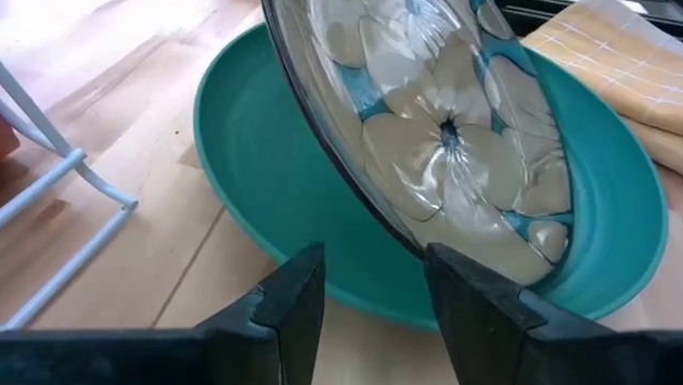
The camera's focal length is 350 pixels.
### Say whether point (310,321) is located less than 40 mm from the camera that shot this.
No

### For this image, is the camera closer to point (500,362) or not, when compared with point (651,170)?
Yes

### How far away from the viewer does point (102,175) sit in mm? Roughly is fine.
201 mm

